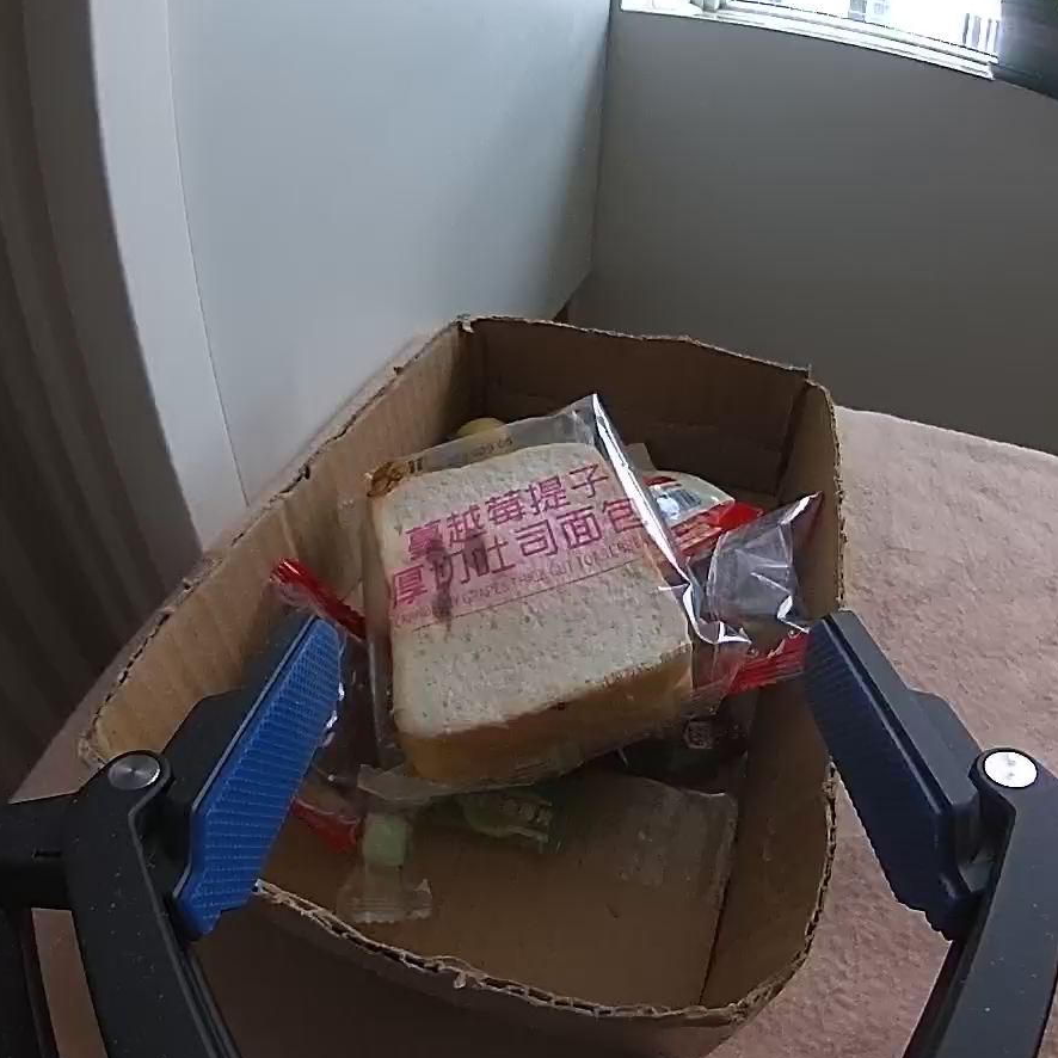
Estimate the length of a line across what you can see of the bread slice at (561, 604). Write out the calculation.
Physical size ≈ 7.6 cm
Opposite edges: (390, 646), (665, 579)
Apparent size = √((665 - 390)² + (646 - 579)²) = 283 px
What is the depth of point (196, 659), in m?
0.178
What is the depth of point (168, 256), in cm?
22.6
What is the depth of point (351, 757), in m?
0.181
